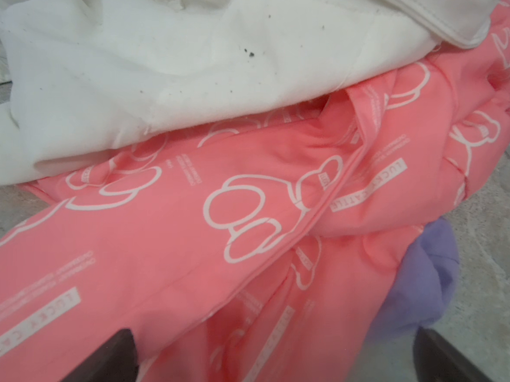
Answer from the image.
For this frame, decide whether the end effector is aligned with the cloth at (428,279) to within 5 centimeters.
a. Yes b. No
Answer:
b. No
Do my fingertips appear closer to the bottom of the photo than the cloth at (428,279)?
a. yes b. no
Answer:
a. yes
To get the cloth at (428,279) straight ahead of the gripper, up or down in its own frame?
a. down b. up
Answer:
a. down
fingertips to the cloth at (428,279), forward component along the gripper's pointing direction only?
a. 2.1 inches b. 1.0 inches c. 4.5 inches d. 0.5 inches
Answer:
a. 2.1 inches
